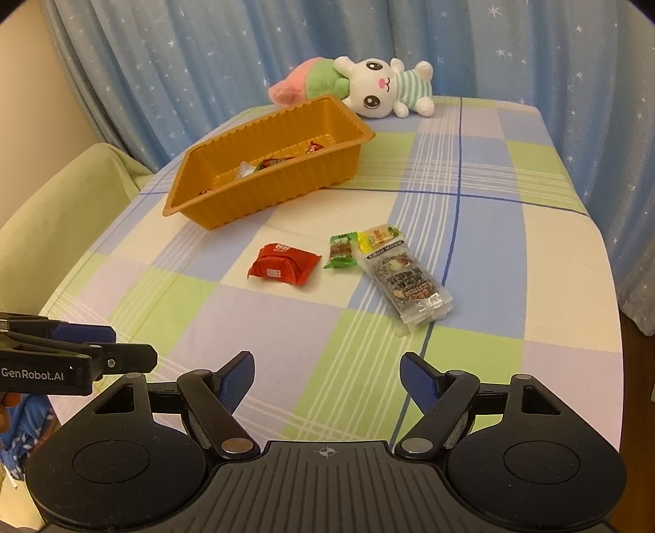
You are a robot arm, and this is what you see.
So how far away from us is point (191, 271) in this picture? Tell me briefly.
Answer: Around 346 mm.
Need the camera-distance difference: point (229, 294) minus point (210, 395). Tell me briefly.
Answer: My estimate is 226 mm.
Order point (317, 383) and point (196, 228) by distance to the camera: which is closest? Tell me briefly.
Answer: I'd say point (317, 383).
